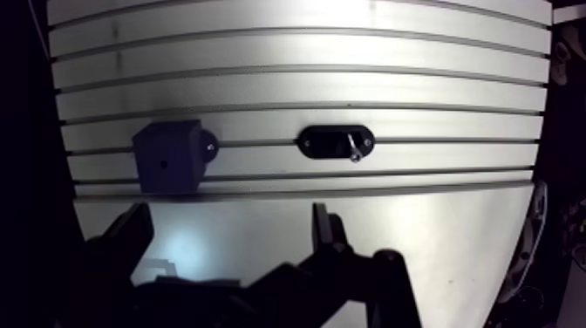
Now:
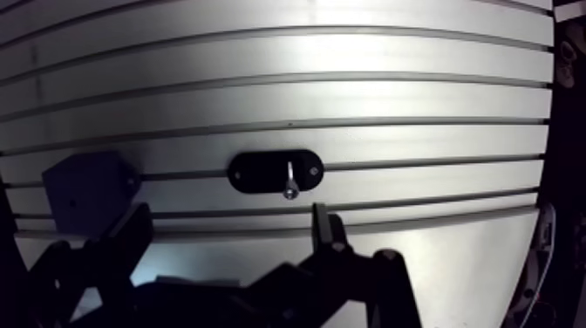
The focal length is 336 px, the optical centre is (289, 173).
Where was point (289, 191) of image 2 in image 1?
[354, 156]
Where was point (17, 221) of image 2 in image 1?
[77, 187]
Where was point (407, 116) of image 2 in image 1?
[437, 103]
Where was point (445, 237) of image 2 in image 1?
[461, 201]
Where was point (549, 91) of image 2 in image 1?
[545, 89]
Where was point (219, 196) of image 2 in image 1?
[289, 161]
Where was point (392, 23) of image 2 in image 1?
[430, 30]
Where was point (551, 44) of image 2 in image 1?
[548, 52]
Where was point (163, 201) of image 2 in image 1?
[237, 165]
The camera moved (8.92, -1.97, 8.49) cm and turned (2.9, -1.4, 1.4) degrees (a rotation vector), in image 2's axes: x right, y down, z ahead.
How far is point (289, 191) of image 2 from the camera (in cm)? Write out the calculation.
Same point in image 1: (354, 156)
Lens distortion: small
Without the rotation = (354, 156) rotated by (-2.9, 1.4, -1.4) degrees = (362, 171)
Shift in x = 362 − 289 = 73 px
Pixels from centre = 362 − 289 = 73 px
Depth = (focal length × move right − pixels from centre × move ahead) ÷ shift = (336 × 8.92 − 73 × 8.49) ÷ 73 = (2997.12 − 619.77) ÷ 73 = 2377.35 ÷ 73 = 32.6 cm
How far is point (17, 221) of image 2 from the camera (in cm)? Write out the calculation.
Same point in image 1: (77, 187)
Lens distortion: too large to triangulate
Estimated depth ≈ 39.0 cm
